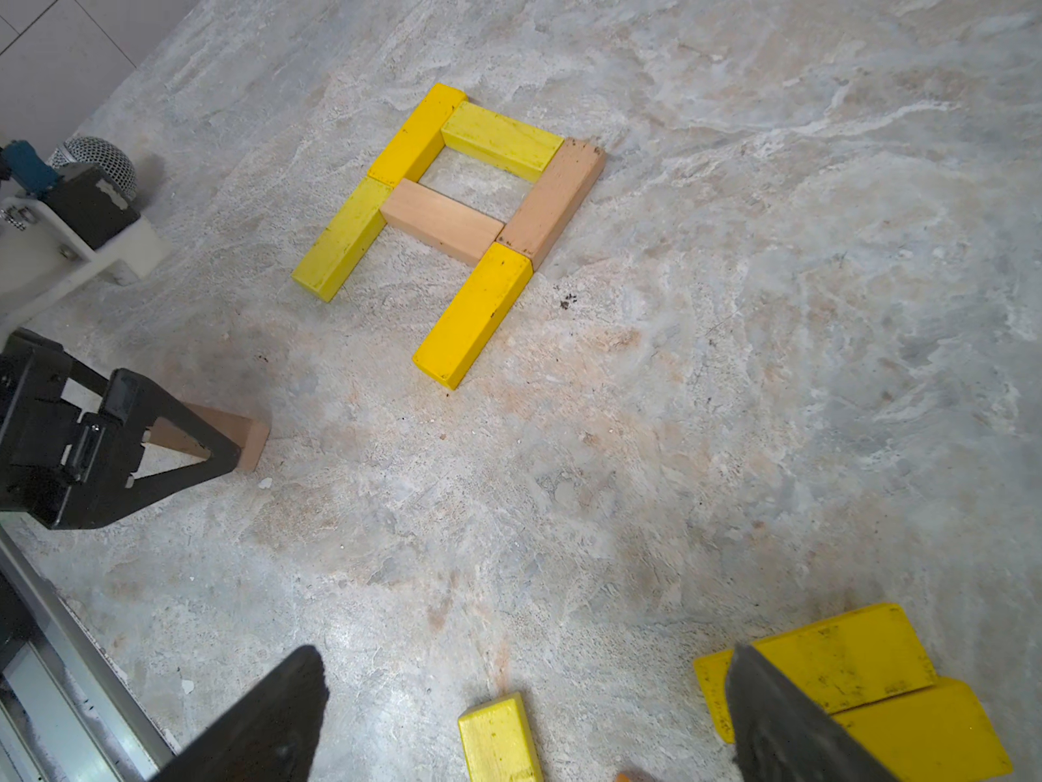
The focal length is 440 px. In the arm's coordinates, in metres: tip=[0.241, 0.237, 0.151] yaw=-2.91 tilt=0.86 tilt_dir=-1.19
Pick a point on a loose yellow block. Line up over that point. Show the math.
Loose yellow block: at (499, 738)
Where the gripper would land: (566, 629)
Error right in the picture ≈ -0.032 m
Error up in the picture ≈ -0.043 m
Picture right, in the arm's axes = (cos(yaw), sin(yaw)) = (cos(-2.91), sin(-2.91)) = (-0.973, -0.230)
Picture up, in the arm's axes = (-sin(yaw), cos(yaw)) = (0.230, -0.973)
Move = error right * picture right + error up * picture up = -0.032 * (-0.973, -0.230) + (-0.043) * (0.230, -0.973) = (0.021, 0.049) m
Goal = tip + move = (0.241, 0.237) + (0.021, 0.049) = (0.262, 0.286) m
Distance to move = sqrt(0.021^2 + 0.049^2) = 0.053 m
Lined up already (within 0.02 m)? 0.053 >= 0.02, so no
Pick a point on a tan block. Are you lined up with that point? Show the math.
Tan block: at (249, 437)
Where the gripper would land: (566, 629)
Error right in the picture ≈ -0.202 m
Error up in the picture ≈ 0.104 m
Picture right, in the arm's axes = (cos(yaw), sin(yaw)) = (cos(-2.91), sin(-2.91)) = (-0.973, -0.230)
Picture up, in the arm's axes = (-sin(yaw), cos(yaw)) = (0.230, -0.973)
Move = error right * picture right + error up * picture up = -0.202 * (-0.973, -0.230) + 0.104 * (0.230, -0.973) = (0.220, -0.055) m
Goal = tip + move = (0.241, 0.237) + (0.220, -0.055) = (0.461, 0.182) m
Distance to move = sqrt(0.220^2 + (-0.055)^2) = 0.227 m
Lined up (within 0.02 m)? 0.227 >= 0.02, so no
